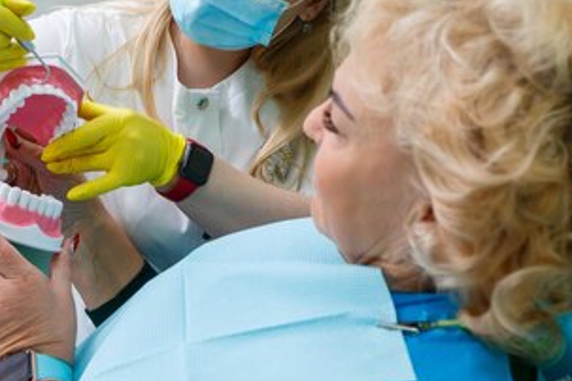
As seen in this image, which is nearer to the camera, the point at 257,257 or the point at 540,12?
the point at 540,12

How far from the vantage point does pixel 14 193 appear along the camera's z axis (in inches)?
49.0

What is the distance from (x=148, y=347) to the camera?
1151 millimetres

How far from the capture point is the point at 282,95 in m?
1.67

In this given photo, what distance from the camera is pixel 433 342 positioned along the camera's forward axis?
1069 millimetres

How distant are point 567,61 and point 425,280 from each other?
293 millimetres

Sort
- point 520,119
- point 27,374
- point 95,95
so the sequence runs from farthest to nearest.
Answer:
point 95,95 > point 27,374 > point 520,119

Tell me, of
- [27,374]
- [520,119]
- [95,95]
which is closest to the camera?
[520,119]

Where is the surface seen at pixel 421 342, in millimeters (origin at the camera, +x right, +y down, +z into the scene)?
(133, 150, 1069)

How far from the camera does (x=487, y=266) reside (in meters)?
1.03

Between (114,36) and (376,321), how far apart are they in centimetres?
79

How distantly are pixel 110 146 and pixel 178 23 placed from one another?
32 centimetres

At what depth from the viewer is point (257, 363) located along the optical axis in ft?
3.50

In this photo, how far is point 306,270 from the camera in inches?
46.0

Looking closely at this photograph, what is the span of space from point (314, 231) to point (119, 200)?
45cm

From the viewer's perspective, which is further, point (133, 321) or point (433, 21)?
point (133, 321)

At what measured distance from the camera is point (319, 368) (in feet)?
3.41

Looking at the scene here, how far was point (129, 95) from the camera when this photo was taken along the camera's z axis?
1659 millimetres

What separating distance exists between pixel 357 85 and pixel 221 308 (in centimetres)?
28

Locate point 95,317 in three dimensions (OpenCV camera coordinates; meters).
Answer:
(-0.27, 0.18, 1.49)

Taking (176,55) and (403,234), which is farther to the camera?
(176,55)

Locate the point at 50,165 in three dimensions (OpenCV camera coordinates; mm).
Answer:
(-318, -34, 1406)

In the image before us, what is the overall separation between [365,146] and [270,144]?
564 mm
